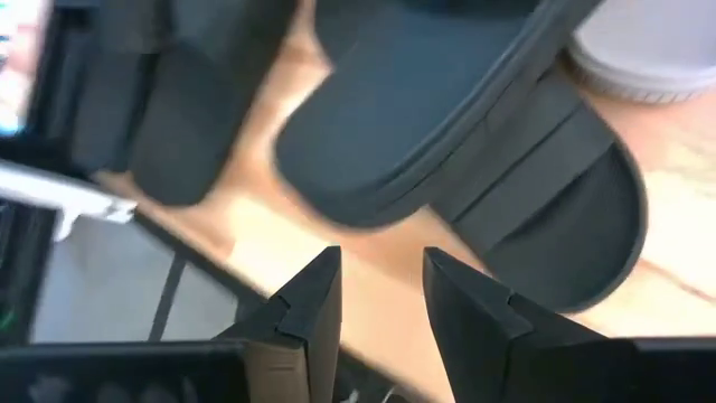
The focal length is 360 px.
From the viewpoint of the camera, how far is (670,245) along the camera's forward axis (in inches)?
7.35

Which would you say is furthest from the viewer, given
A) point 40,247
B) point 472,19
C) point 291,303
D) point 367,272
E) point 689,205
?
point 40,247

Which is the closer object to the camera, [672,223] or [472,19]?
[472,19]

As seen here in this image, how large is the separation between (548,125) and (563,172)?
0.024m

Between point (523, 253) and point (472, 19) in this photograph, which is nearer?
point (472, 19)

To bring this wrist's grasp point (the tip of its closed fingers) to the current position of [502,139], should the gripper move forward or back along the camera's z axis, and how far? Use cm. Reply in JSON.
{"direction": "forward", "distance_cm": 7.6}

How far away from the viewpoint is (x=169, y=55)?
11.54 inches

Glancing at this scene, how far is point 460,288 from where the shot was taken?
7.7 centimetres

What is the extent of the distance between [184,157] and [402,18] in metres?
0.209

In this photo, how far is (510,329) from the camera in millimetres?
61

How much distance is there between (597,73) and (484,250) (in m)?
0.106

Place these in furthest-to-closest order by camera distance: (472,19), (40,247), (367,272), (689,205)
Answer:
1. (40,247)
2. (367,272)
3. (689,205)
4. (472,19)

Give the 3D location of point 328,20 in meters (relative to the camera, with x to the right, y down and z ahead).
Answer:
(-0.018, -0.116, 0.230)

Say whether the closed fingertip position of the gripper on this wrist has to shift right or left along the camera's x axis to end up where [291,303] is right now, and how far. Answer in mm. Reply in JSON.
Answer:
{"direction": "left", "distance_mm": 23}

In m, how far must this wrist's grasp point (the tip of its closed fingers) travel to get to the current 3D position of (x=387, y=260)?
0.145

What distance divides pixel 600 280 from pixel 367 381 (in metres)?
0.165

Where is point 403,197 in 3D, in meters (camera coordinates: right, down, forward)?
(0.023, -0.002, 0.179)

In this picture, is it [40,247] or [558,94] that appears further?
[40,247]

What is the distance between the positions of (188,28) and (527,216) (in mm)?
245

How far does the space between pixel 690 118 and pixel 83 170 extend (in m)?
0.473

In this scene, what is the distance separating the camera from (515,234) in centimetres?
19.4

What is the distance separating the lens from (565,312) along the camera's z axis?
193 mm

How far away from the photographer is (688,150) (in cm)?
18.3

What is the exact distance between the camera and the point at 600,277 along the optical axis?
0.183 m

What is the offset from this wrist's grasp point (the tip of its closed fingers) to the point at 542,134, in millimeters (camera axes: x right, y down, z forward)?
(82, -52, 70)

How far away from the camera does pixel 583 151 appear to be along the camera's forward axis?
177 mm

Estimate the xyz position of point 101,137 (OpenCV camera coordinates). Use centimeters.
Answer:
(-23.2, -5.9, 32.5)
